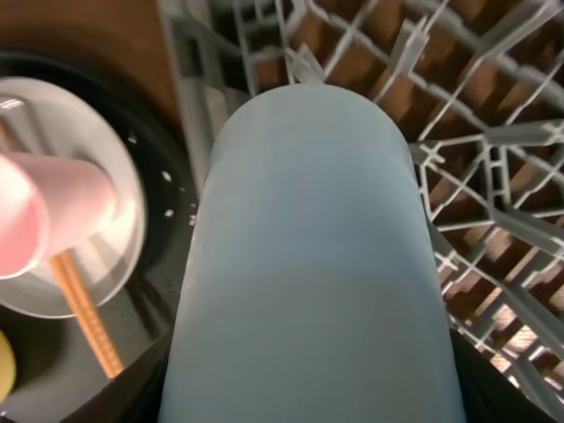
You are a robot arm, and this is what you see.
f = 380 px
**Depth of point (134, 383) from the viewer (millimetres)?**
77mm.

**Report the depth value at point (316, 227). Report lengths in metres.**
0.08m.

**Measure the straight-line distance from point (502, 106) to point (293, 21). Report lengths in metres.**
0.15m.

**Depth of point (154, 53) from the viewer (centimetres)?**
29cm.

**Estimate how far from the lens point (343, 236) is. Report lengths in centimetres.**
8cm.

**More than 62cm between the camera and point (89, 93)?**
Nope.

